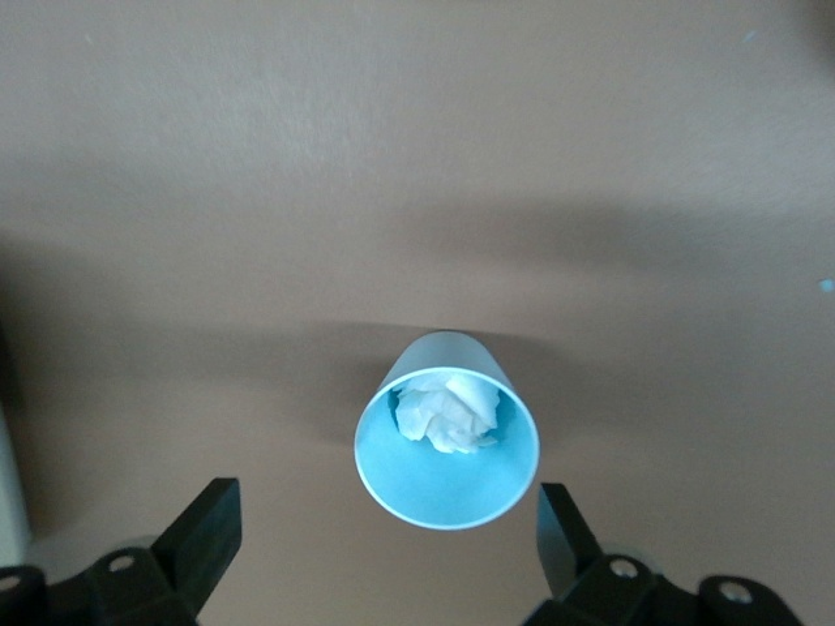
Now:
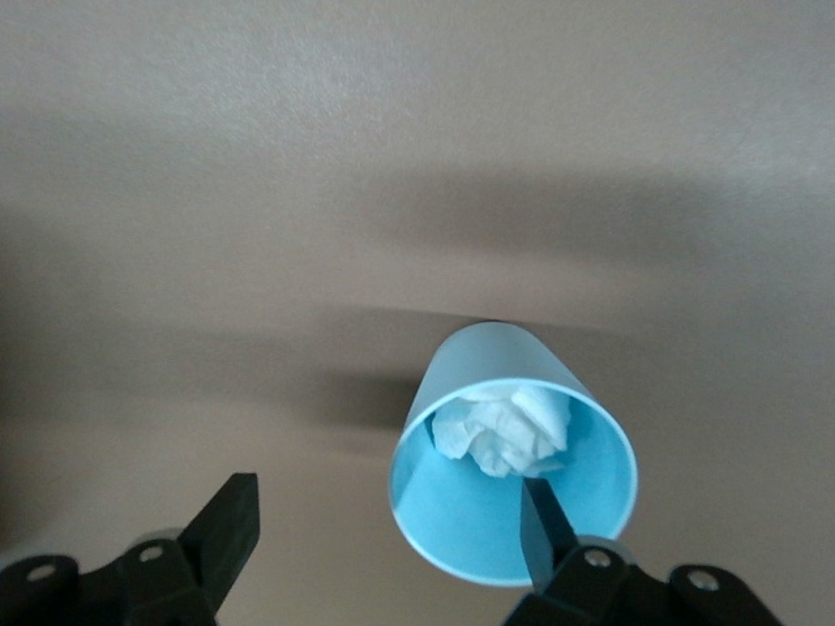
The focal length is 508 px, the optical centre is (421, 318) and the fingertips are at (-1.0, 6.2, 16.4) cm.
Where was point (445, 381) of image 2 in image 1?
[396, 373]
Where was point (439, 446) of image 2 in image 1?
[401, 430]
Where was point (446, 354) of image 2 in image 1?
[405, 355]
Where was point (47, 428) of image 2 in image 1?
[72, 426]
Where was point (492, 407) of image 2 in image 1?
[438, 395]
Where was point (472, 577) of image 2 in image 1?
[424, 524]
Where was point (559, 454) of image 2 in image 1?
[492, 431]
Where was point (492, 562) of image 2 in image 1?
[440, 514]
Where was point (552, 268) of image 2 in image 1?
[492, 285]
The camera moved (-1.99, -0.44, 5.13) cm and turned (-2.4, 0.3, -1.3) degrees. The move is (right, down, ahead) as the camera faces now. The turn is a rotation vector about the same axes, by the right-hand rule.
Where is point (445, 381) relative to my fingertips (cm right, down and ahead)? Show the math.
Match in image 1: (396, 373)
Lens distortion: small
Corrected for the turn = (396, 373) rotated by (2.4, -0.3, 1.3) degrees = (392, 351)
Parallax in x = 392 − 445 = -53 px
Pixels from centre = 392 − 421 = -29 px
Depth = (focal length × move right − pixels from centre × move ahead) / parallax = (508 × (-1.99) − (-29) × 5.13) / (-53) = (-1010.92 − (-148.77)) / (-53) = -862.15 / (-53) = 16.3 cm
Right of the camera = (x − centre x) × depth / focal length = (445 − 421) × 16.3 / 508 = 0.8 cm
Down from the camera = (y − centre y) × depth / focal length = (381 − 318) × 16.3 / 508 = 2.0 cm
Offset = (right, down, depth) − fingertips = (0.8, 2.0, 16.3) − (-1.0, 6.2, 16.4) = (1.8, -4.2, -0.1) cm
Between the fingers? no
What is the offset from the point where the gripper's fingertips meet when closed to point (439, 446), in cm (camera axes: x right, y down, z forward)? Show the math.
Match in image 1: (401, 430)
Lens distortion: small
Corrected for the turn = (401, 430) rotated by (2.4, -0.3, 1.3) degrees = (396, 407)
Parallax in x = 396 − 439 = -43 px
Pixels from centre = 396 − 421 = -25 px
Depth = (focal length × move right − pixels from centre × move ahead) / parallax = (508 × (-1.99) − (-25) × 5.13) / (-43) = (-1010.92 − (-128.25)) / (-43) = -882.67 / (-43) = 20.5 cm
Right of the camera = (x − centre x) × depth / focal length = (439 − 421) × 20.5 / 508 = 0.7 cm
Down from the camera = (y − centre y) × depth / focal length = (446 − 318) × 20.5 / 508 = 5.2 cm
Offset = (right, down, depth) − fingertips = (0.7, 5.2, 20.5) − (-1.0, 6.2, 16.4) = (1.7, -1.0, 4.1) cm
Between the fingers? no
